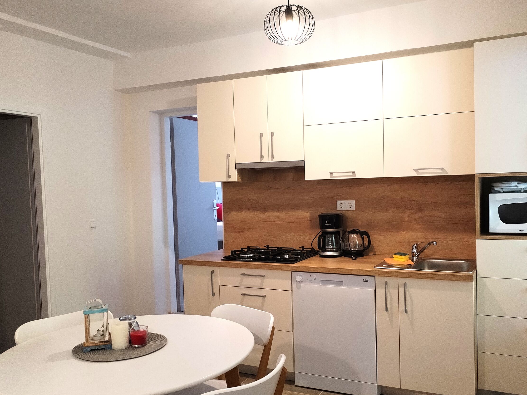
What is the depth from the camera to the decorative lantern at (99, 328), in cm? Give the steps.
Edges: (92, 299), (98, 349)
Real size parallel to the image plane ≈ 20.7 cm
Apparent size = √((98 − 92)² + (349 − 299)²) = 50 px
Focal length ≈ 500 px
Depth = focal length × real size ÷ apparent size = 500 × 20.7 ÷ 50 = 207.0 cm
